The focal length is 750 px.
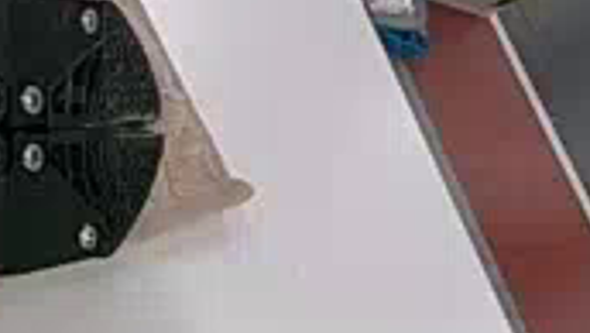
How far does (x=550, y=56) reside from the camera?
353.8 centimetres

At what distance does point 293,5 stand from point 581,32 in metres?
4.080

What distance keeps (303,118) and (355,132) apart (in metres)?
0.040

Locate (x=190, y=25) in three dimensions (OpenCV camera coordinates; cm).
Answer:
(-5.2, -7.3, 39.1)

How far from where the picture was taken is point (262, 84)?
15.88 inches

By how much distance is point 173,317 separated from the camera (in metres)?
0.300

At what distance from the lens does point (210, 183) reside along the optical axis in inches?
12.88

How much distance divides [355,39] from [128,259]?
242mm

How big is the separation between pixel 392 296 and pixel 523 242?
212.2cm

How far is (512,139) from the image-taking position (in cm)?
272.6

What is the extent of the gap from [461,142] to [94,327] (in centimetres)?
223.9

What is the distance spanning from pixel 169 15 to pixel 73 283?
0.509ft

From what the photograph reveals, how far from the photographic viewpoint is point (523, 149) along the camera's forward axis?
2746mm

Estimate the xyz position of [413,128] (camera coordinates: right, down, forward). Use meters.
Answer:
(0.078, -0.025, 0.482)

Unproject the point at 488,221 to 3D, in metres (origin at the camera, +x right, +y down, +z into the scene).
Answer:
(0.610, 0.173, 2.296)

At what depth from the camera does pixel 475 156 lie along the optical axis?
2445mm

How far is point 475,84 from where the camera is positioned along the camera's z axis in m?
2.726

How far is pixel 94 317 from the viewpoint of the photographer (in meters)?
0.281
